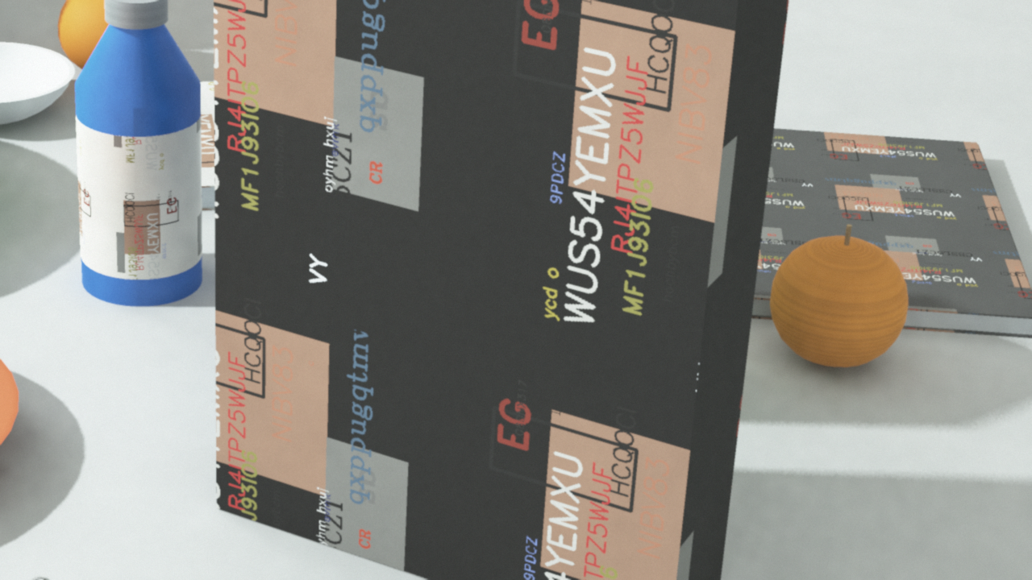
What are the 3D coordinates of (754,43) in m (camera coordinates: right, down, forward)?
(0.082, -0.085, 0.758)

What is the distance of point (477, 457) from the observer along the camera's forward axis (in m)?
0.85

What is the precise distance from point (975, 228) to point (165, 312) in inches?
17.39

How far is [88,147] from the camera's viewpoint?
1061 millimetres

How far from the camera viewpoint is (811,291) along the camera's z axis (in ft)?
3.42

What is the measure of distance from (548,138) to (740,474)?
9.96 inches

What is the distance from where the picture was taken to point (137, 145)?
3.449 feet

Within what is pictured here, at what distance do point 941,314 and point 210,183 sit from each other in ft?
1.29

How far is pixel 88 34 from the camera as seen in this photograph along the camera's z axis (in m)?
1.33

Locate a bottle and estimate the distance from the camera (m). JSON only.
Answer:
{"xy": [139, 161], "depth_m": 1.055}

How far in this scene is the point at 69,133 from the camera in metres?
1.28

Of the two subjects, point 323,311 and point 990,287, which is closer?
point 323,311

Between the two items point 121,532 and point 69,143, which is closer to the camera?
point 121,532

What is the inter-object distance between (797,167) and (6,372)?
0.49 m

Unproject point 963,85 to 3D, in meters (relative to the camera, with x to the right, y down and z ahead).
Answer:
(0.291, -0.133, 1.431)

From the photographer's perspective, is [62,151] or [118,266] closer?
[118,266]

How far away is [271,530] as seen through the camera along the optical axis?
917 mm

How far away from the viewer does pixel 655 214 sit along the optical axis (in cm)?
77.7
